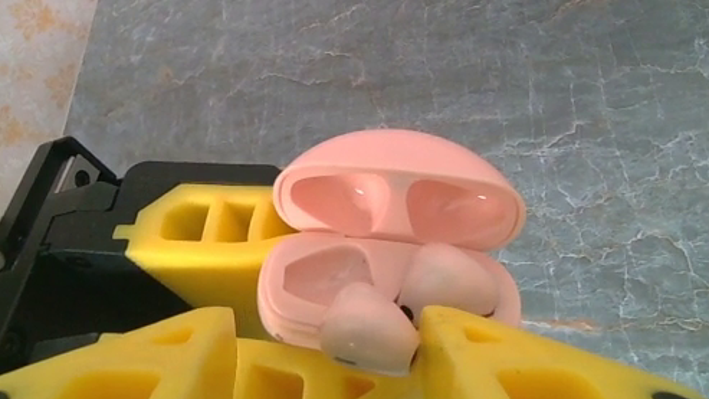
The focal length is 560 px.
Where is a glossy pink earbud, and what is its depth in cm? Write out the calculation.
Pixel: (367, 332)
Edges: (327, 312), (415, 346)
Span in the image = sqrt((415 - 327)^2 + (346 - 312)^2) = 94 px
Physical span ≈ 1.6 cm
Distance = focal length * physical span / span in the image = 560 * 1.6 / 94 = 9.5 cm
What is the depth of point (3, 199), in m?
0.682
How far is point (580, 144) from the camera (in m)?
0.279
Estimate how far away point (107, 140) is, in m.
0.570
